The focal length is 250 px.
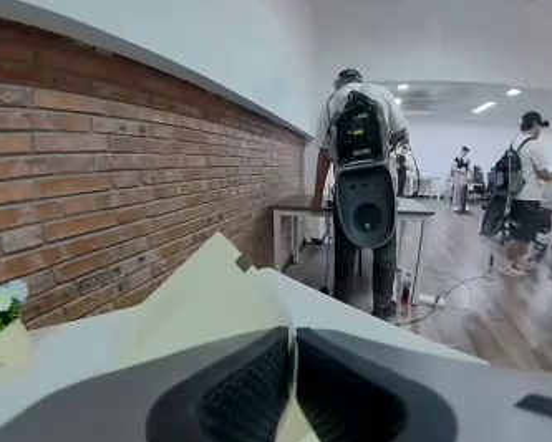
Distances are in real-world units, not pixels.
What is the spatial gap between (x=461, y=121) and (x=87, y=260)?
19.813ft

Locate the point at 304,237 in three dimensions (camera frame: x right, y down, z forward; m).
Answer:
(0.364, 0.216, 3.212)

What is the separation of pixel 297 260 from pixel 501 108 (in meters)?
4.938

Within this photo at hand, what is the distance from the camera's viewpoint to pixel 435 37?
2.323 metres

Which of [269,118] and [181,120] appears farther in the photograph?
[269,118]

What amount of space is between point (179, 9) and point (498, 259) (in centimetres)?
375.7

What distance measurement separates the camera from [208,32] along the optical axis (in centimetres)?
89.1

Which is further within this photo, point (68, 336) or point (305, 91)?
point (305, 91)

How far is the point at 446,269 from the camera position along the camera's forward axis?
2382 millimetres

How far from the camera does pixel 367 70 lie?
276.7cm

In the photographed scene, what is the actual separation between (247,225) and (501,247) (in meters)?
3.521

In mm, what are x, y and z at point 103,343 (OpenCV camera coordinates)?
(-319, 230, 390)

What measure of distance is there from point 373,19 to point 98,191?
140.42 inches

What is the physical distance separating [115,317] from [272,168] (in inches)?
70.37

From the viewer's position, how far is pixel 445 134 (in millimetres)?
4434

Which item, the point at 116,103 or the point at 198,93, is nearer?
the point at 116,103

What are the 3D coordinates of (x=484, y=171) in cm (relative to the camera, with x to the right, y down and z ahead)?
(438.5, -101.0, 425.7)

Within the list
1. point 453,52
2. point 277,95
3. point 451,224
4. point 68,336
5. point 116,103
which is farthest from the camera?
point 451,224

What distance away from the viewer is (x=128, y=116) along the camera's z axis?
29.77 inches

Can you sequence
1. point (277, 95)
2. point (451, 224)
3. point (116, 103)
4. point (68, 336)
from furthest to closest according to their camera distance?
point (451, 224) > point (277, 95) > point (116, 103) > point (68, 336)

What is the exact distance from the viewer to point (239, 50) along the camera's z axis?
3.781 ft

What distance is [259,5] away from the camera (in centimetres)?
130.2

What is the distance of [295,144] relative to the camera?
9.044 ft
